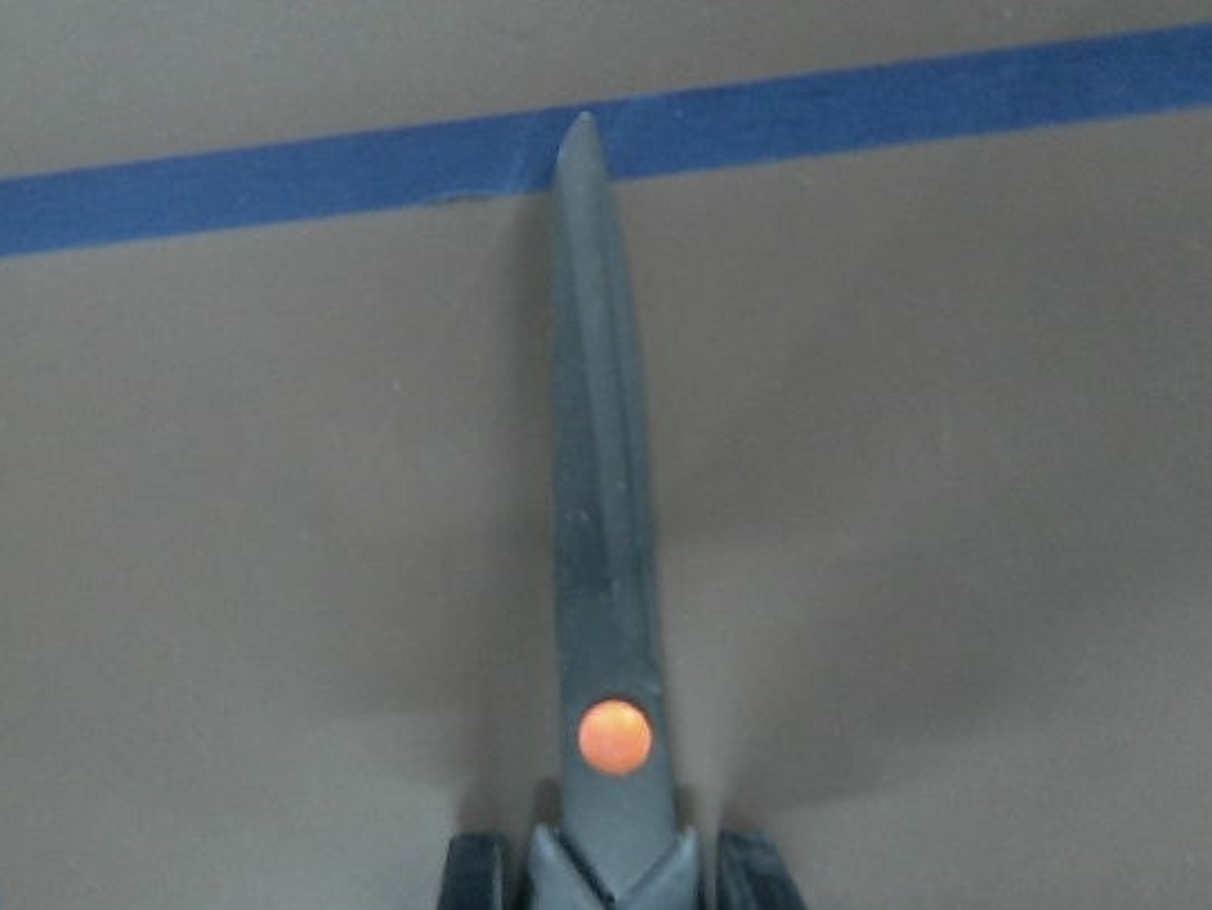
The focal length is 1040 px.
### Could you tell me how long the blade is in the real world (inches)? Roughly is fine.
4 inches

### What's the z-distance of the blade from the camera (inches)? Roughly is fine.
6 inches

